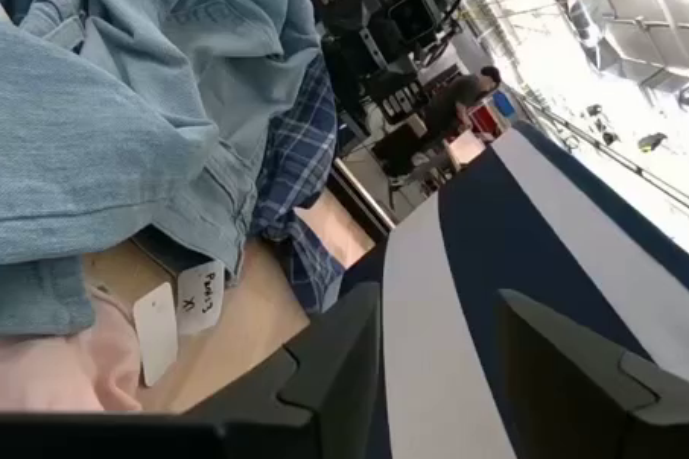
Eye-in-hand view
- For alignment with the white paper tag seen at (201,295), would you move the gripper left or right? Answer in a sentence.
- From the hand's current position, the white paper tag seen at (201,295) is to the left.
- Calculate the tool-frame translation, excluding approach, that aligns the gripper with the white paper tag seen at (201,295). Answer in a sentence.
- The sideways and vertical offset from the gripper's axis to the white paper tag seen at (201,295) is 12.9 cm left and 9.2 cm down.
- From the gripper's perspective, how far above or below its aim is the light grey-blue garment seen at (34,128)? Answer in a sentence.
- In the end effector frame, the vertical misalignment between the approach axis and the light grey-blue garment seen at (34,128) is 2.9 cm up.
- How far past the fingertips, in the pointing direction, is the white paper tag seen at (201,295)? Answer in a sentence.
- For the fingertips to be even with the white paper tag seen at (201,295), the arm must advance 18.6 cm.
